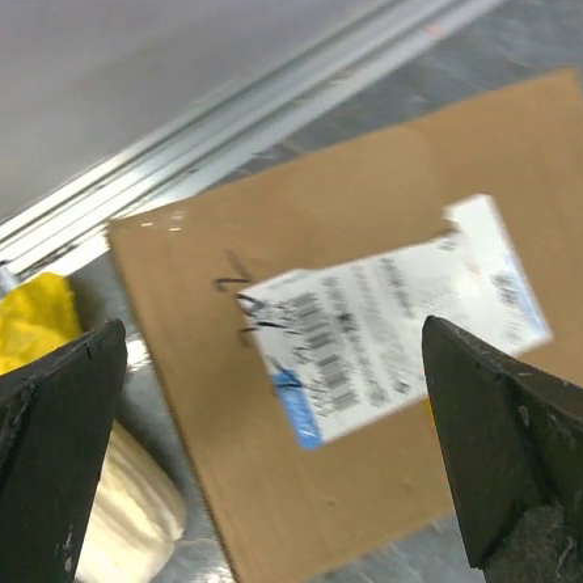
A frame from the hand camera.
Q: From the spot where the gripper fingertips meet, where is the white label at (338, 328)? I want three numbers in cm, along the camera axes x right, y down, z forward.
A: 2.8, 0.7, 8.1
